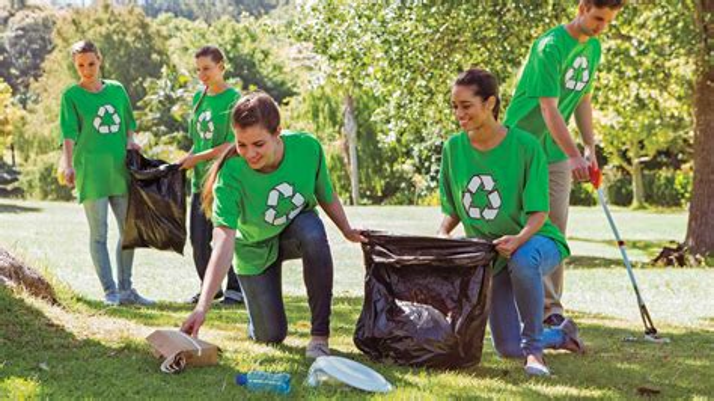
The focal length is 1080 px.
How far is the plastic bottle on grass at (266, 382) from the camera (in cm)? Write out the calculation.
Opposite edges: (235, 380), (290, 383)
True size ≈ 19.8 cm
Size in the image = √((290 - 235)² + (383 - 380)²) = 55 px
Distance from the camera = focal length · true size / size in the image = 1080 · 19.8 / 55 = 388.8 cm
